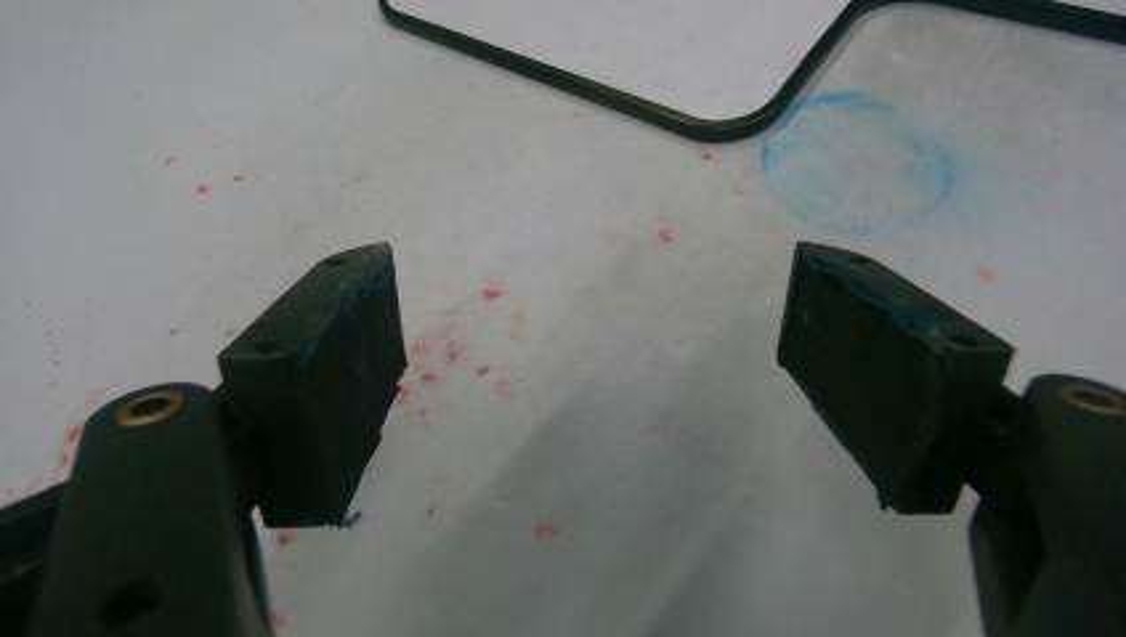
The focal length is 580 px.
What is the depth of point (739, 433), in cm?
11.8
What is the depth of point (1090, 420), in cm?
6.6
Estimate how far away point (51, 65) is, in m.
0.240
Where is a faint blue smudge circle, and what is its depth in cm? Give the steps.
Pixel: (859, 173)
Opposite edges: (788, 117), (914, 219)
Size in pixels = √((914 − 788)² + (219 − 117)²) = 162 px
True size ≈ 4.4 cm
Distance from the camera = focal length × true size ÷ size in pixels = 580 × 4.4 ÷ 162 = 15.8 cm
